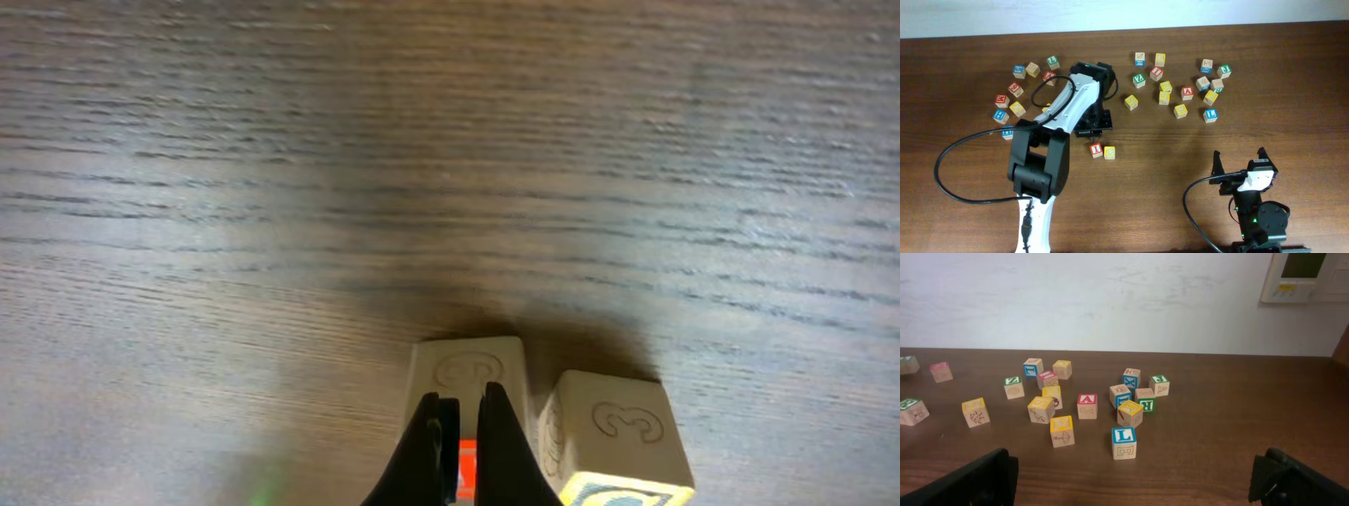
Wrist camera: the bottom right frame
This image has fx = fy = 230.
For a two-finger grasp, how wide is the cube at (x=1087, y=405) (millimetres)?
33

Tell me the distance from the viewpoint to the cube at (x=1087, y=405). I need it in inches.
14.5

